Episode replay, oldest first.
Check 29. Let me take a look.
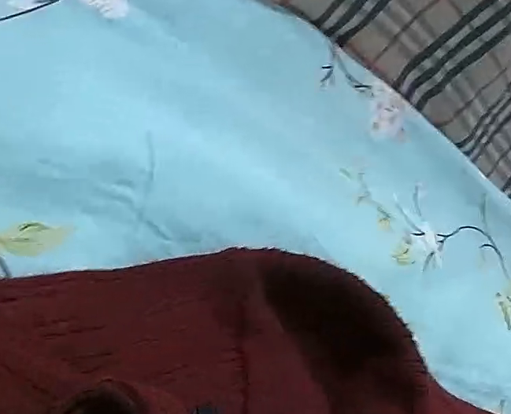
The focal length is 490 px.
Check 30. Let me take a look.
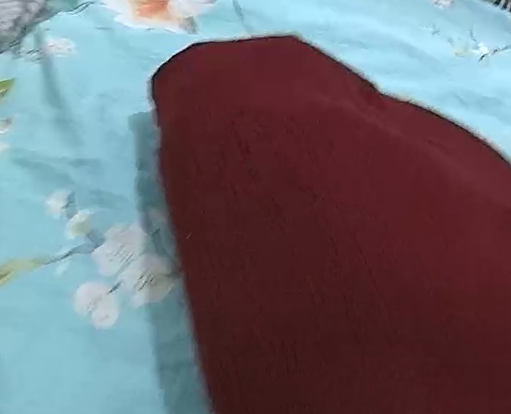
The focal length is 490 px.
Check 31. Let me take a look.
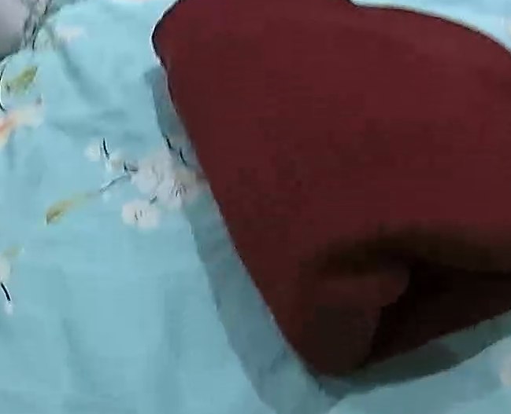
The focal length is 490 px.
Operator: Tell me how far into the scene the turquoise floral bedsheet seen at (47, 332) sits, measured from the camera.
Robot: 20.6 centimeters
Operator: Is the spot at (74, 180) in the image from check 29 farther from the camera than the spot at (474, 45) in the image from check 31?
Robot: no
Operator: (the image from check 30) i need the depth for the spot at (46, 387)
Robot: 17.5 centimeters
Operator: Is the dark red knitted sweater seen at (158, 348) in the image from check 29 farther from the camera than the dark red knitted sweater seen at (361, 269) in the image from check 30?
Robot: no
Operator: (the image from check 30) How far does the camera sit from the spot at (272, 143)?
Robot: 22.0 centimeters
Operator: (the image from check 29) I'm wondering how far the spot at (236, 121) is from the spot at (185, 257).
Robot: 8.2 centimeters
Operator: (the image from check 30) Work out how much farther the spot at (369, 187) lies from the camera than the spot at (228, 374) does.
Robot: 4.9 centimeters
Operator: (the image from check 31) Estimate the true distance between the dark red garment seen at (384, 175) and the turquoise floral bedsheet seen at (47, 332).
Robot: 16.5 centimeters
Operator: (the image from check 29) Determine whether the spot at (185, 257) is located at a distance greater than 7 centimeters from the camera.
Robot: yes
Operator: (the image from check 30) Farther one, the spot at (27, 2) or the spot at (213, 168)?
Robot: the spot at (27, 2)
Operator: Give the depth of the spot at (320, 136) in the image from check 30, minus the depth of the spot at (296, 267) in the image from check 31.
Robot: 5.1 centimeters
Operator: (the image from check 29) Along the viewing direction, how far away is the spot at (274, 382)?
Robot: 14.8 centimeters
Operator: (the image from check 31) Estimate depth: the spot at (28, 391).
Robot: 18.5 centimeters
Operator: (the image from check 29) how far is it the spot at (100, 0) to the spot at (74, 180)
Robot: 10.6 centimeters
